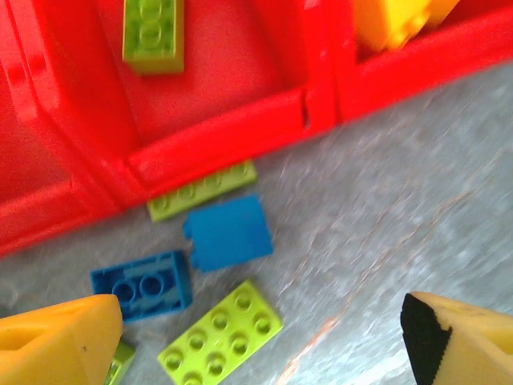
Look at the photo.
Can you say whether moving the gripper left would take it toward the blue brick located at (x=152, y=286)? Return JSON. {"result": true}
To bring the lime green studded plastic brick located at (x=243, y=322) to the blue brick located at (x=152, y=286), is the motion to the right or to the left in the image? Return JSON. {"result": "left"}
